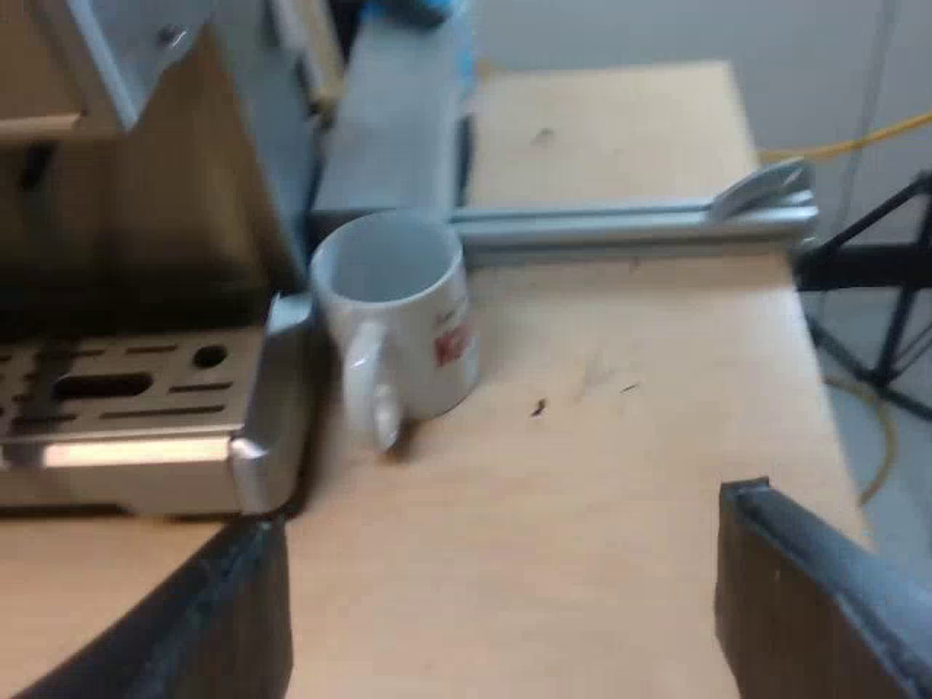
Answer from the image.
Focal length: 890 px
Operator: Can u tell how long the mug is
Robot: 12.2 cm
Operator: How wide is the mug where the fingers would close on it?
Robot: 7.6 cm
